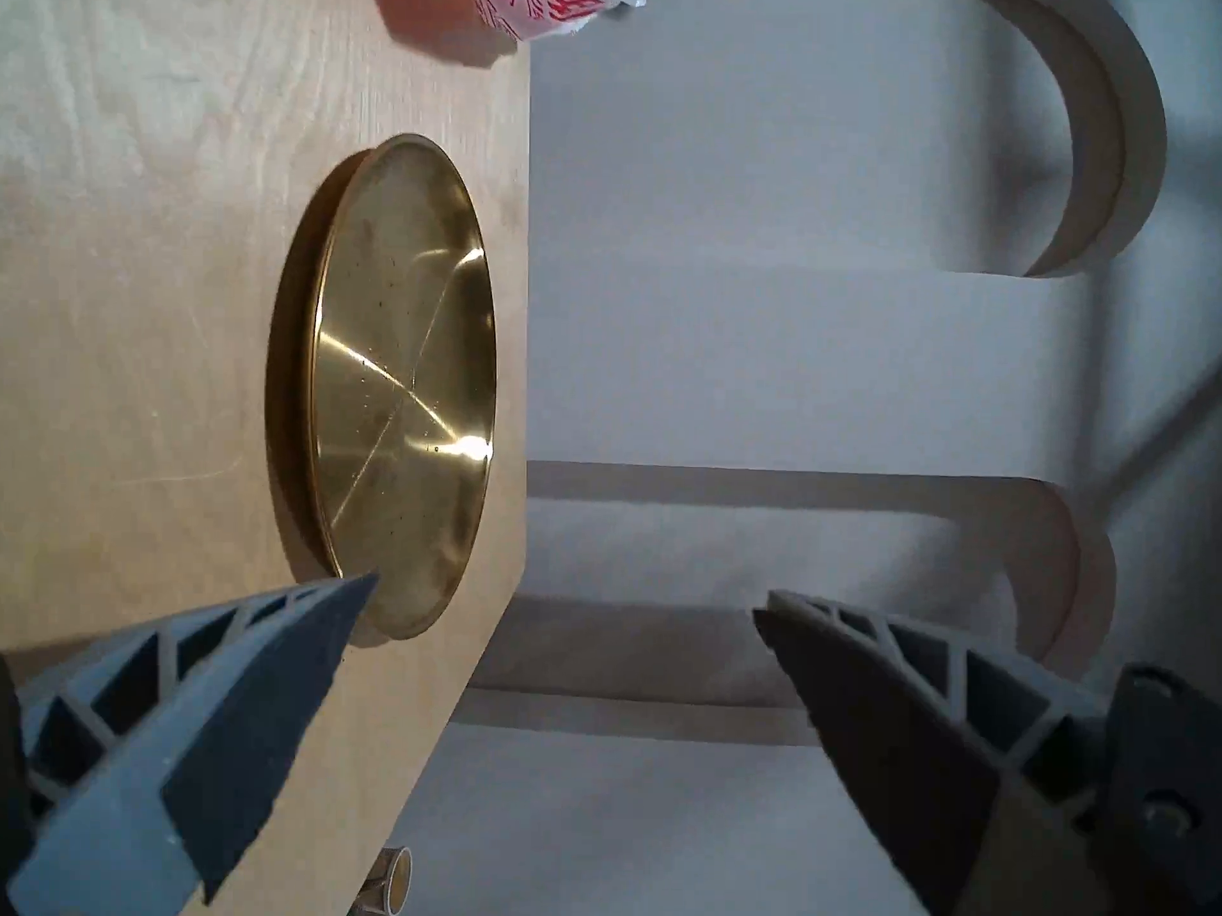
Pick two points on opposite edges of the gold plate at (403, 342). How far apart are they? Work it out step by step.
Physical span ≈ 22.1 cm
Edges: (399, 136), (399, 638)
Span in pixels = 638 − 136 = 502 px
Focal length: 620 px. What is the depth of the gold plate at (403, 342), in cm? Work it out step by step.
Depth = focal length × physical span / span in pixels = 620 × 22.1 / 502 = 27.3 cm
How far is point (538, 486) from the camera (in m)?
1.807
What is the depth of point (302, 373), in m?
0.204
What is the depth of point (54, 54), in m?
0.102
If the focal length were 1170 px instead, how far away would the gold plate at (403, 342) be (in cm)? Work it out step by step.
Depth = focal length × physical span / span in pixels = 1170 × 22.1 / 502 = 51.5 cm
